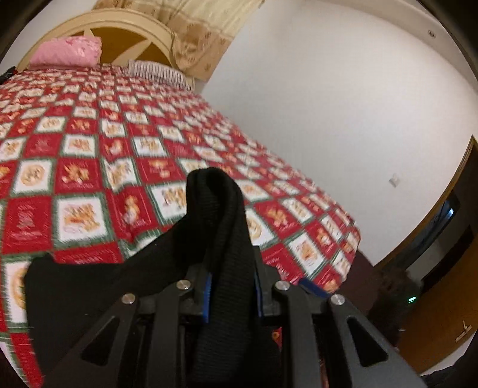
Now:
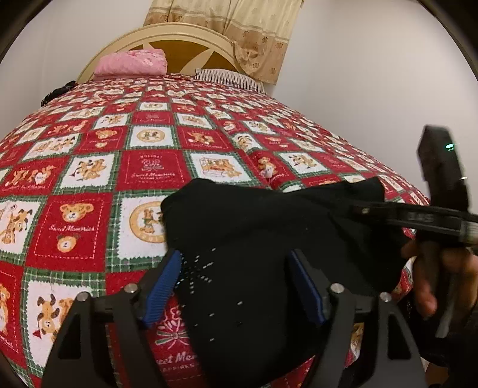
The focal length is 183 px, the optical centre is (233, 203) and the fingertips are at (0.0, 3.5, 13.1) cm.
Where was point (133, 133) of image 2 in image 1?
[20, 171]
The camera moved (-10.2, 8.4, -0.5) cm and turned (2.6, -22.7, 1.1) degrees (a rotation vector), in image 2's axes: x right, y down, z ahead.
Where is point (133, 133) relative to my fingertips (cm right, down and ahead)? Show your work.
Match in image 1: (20, 171)
Lens distortion: noticeable, but triangulation still works here
Corrected for the turn = (20, 171) rotated by (-2.6, 22.7, -1.1) degrees = (142, 189)
Parallax in y = 189 - 133 = 56 px
Pixels from centre = 189 - 203 = -14 px
Depth = (focal length · move down - pixels from centre · move ahead) / parallax = (183 · 8.4 - (-14) · (-0.5)) / 56 = (1537.2 - 7) / 56 = 1530.2 / 56 = 27.3 cm
Right of the camera ≈ -17.7 cm
Down from the camera ≈ -12.4 cm
From the fingertips = (right, down, depth) - fingertips = (-17.7, -12.4, 27.3) - (0.0, 3.5, 13.1) = (-17.7, -15.9, 14.2) cm
Between the fingers? no
